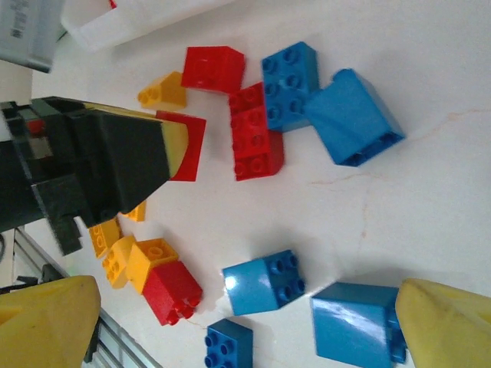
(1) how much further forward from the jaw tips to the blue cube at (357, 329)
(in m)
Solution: approximately 0.030 metres
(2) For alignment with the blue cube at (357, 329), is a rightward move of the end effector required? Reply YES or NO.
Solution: YES
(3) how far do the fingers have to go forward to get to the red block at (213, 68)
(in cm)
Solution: approximately 17.0 centimetres
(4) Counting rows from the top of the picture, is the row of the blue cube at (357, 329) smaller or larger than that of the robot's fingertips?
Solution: larger
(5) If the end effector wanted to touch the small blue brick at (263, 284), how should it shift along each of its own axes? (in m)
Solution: 0.010 metres right; 0.064 metres down; 0.068 metres forward
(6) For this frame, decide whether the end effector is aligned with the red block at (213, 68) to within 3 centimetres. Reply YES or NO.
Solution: NO
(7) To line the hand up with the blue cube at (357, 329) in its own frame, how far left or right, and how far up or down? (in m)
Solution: 0.053 metres right; 0.057 metres down
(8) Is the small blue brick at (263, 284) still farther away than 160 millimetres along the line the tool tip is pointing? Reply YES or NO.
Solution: NO
